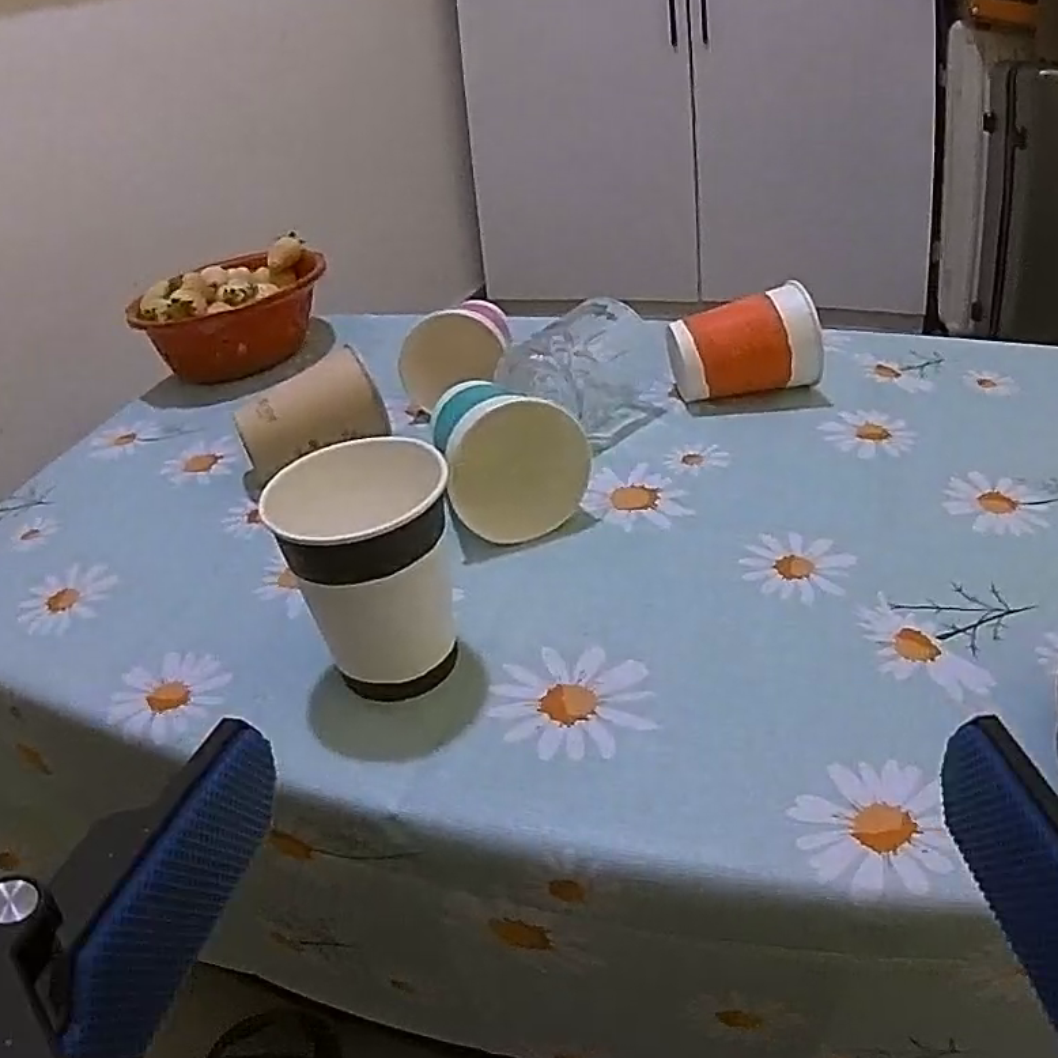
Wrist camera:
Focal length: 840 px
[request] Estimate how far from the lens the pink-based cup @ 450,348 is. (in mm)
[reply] approx. 533 mm
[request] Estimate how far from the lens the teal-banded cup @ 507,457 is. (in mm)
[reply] approx. 408 mm
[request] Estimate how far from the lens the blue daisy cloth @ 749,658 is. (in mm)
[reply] approx. 343 mm
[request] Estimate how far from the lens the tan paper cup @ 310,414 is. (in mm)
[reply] approx. 478 mm
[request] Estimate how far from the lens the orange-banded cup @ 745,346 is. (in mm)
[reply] approx. 519 mm
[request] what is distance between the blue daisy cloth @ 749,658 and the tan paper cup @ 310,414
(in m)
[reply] approx. 0.297 m
